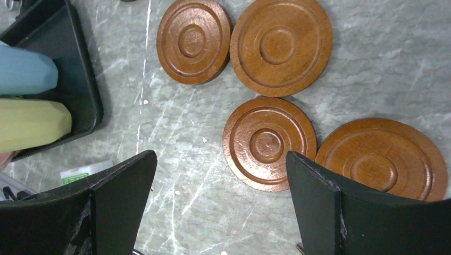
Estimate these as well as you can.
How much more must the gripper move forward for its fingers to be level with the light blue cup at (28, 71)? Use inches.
Something like 8.8 in.
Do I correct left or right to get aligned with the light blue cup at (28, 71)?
Hmm, left.
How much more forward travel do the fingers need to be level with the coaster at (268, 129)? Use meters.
Around 0.086 m forward.
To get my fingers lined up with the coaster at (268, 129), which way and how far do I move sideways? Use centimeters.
About 5.0 cm right, I think.
